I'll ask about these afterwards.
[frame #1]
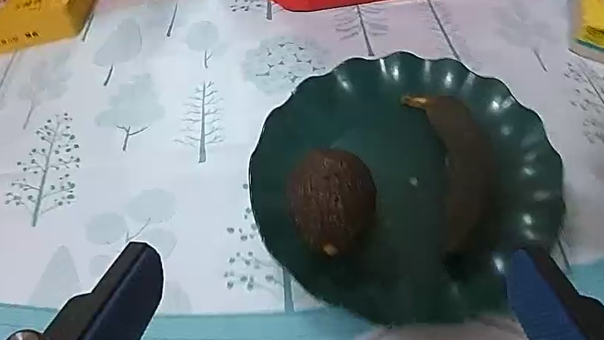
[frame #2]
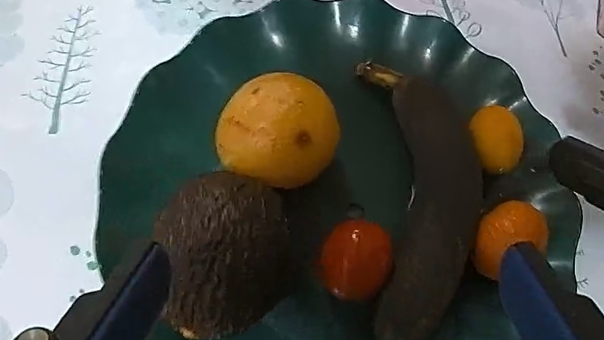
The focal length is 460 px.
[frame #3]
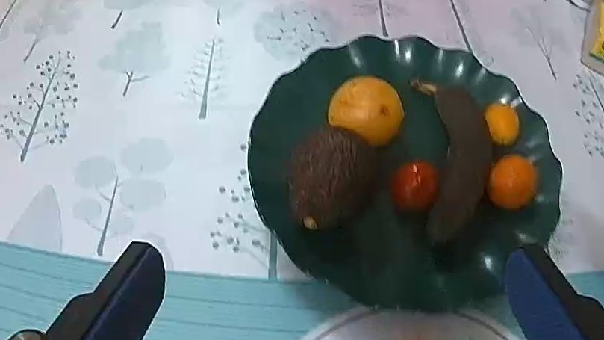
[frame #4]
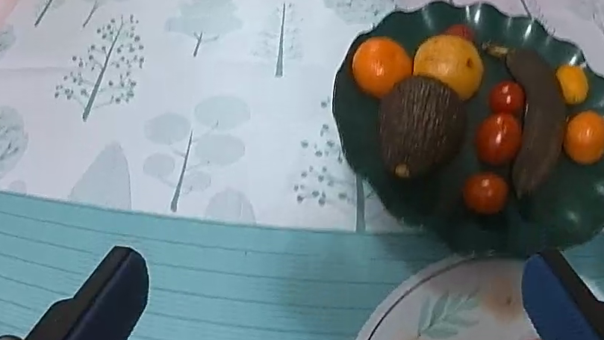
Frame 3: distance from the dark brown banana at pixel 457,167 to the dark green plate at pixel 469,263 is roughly 70 millimetres
